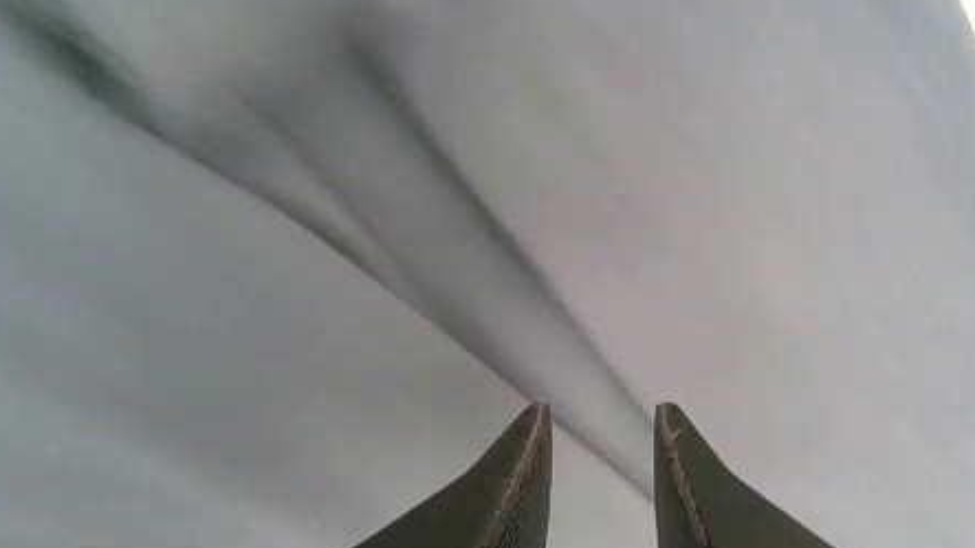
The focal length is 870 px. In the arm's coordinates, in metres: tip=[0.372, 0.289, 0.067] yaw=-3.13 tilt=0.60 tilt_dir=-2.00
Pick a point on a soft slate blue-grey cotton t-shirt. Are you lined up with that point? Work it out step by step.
Soft slate blue-grey cotton t-shirt: pixel (359, 111)
Spot straight below the gripper: (539, 320)
Error right in the image ≈ -0.035 m
Error up in the image ≈ 0.047 m
Image right, in the arm's axes = (cos(yaw), sin(yaw)) = (cos(-3.13), sin(-3.13)) = (-1.000, -0.012)
Image up, in the arm's axes = (-sin(yaw), cos(yaw)) = (0.012, -1.000)
Move = error right × image right + error up × image up = -0.035 × (-1.000, -0.012) + 0.047 × (0.012, -1.000) = (0.036, -0.047) m
Goal = tip + move = (0.372, 0.289) + (0.036, -0.047) = (0.408, 0.242) m
Distance to move = √(0.036² + (-0.047)²) = 0.059 m
Lined up (within 0.02 m)? 0.059 ≥ 0.02, so no
